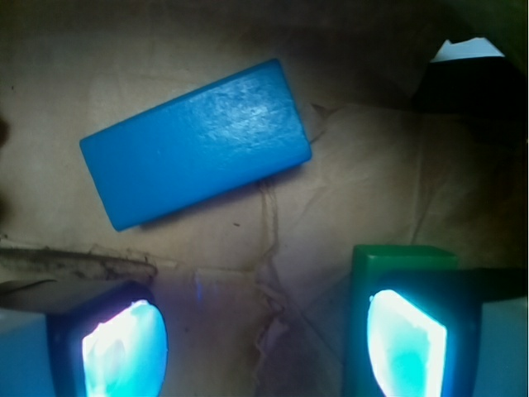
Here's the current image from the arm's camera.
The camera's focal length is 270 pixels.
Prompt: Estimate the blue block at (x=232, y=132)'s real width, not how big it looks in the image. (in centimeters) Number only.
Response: 2.8

